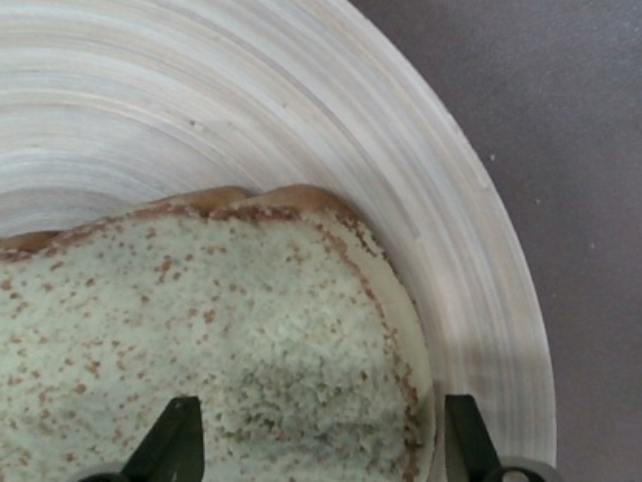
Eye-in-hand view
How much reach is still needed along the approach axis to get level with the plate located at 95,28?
0.7 centimetres
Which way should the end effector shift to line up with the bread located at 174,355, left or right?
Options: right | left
left
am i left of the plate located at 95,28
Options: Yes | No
No
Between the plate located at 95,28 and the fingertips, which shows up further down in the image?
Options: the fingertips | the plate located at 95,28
the fingertips
